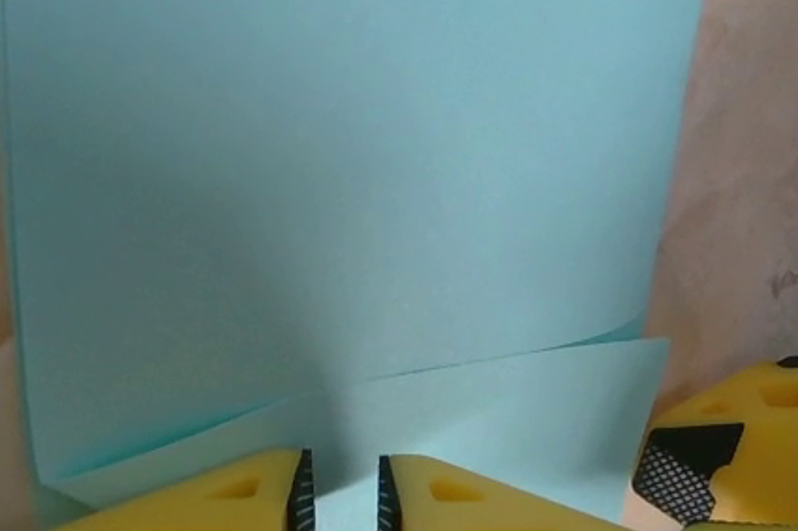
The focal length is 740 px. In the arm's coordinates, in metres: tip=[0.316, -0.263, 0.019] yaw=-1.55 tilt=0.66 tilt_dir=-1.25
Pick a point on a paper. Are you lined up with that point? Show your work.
Paper: pixel (342, 34)
Going straight down, the gripper lands at: (328, 472)
Offset right in the image ≈ 0.001 m
Offset up in the image ≈ 0.056 m
Image right, in the arm's axes = (cos(yaw), sin(yaw)) = (cos(-1.55), sin(-1.55)) = (0.021, -1.000)
Image up, in the arm's axes = (-sin(yaw), cos(yaw)) = (1.000, 0.021)
Move = offset right * image right + offset up * image up = 0.001 * (0.021, -1.000) + 0.056 * (1.000, 0.021) = (0.056, 0.000) m
New position = tip + move = (0.316, -0.263) + (0.056, 0.000) = (0.372, -0.263) m
Length of the move = sqrt(0.056^2 + 0.000^2) = 0.056 m
Lined up (within 0.02 m)? 0.056 >= 0.02, so no
